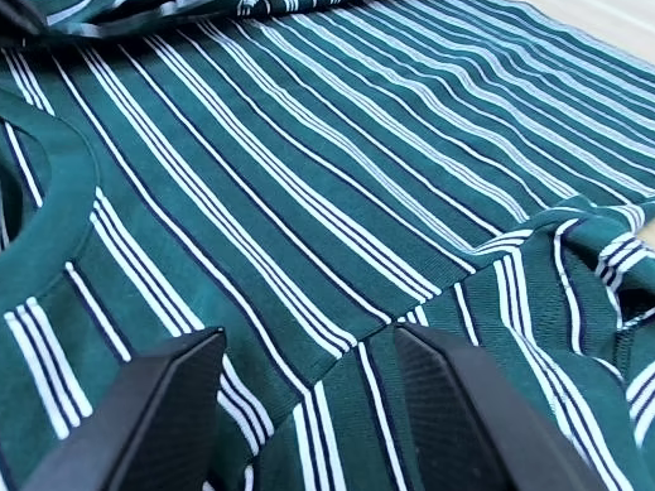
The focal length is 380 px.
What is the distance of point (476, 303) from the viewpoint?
0.13 m

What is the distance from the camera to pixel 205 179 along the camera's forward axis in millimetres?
166

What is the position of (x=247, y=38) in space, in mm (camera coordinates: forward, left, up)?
(259, 50, 129)

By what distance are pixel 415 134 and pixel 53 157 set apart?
16.4 cm

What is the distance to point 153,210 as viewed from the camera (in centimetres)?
14.9

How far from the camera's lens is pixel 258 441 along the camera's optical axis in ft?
0.32

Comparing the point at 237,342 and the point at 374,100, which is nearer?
the point at 237,342

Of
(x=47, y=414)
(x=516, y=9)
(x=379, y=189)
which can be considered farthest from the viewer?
(x=516, y=9)

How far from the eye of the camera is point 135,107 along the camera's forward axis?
0.20 m

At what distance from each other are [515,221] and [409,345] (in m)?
0.10

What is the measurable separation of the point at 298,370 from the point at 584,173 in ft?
0.57

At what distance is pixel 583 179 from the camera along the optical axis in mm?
190

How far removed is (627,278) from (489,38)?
0.23m

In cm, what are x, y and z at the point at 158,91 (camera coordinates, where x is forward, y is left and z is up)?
(20.8, 8.7, 7.9)

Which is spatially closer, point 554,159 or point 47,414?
point 47,414

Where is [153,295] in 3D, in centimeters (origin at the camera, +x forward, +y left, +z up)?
(12.3, 5.7, -1.6)

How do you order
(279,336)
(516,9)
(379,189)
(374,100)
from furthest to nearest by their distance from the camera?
(516,9) > (374,100) > (379,189) > (279,336)

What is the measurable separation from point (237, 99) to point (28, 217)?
0.382ft

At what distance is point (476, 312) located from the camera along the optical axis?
129mm

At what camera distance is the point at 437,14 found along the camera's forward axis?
321 millimetres

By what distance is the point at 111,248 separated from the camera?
13.3 cm

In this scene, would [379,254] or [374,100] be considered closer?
[379,254]
